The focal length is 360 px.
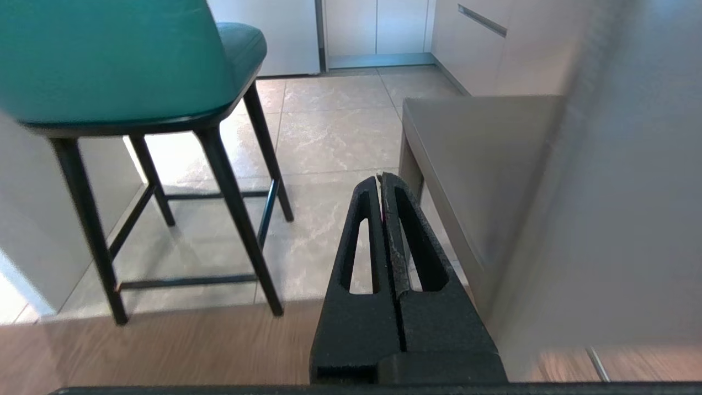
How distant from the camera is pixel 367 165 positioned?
4.801ft

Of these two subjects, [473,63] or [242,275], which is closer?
[242,275]

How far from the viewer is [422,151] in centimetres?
44.8

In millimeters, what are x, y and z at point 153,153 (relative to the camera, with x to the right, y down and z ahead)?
(-872, -194, 1571)

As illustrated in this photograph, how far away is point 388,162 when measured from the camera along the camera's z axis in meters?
1.477

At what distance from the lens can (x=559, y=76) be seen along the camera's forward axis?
1.089 meters

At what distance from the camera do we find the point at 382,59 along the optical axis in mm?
2360

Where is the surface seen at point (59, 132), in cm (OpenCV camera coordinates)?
(-47.1, -10.4, 57.5)

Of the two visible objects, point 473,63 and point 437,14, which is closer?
point 473,63

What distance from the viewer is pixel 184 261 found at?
41.55 inches

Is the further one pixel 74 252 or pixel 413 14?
pixel 413 14

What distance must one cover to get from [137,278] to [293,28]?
1.680 m

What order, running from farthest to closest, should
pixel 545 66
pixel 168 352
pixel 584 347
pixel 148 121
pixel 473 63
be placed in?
1. pixel 473 63
2. pixel 545 66
3. pixel 168 352
4. pixel 148 121
5. pixel 584 347

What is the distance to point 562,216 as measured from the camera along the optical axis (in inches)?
7.32

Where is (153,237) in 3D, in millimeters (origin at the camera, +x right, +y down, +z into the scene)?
(-632, 127, 1140)

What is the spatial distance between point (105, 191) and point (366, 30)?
1.743 metres

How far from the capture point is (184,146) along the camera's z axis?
1.618 metres

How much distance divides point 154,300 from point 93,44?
2.288 ft

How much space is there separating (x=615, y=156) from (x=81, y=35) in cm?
59.1

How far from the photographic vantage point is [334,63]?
2354 mm

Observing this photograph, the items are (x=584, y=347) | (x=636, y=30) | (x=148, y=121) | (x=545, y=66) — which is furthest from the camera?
(x=545, y=66)

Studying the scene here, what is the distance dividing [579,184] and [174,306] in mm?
997

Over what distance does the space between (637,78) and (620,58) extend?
0.037 feet
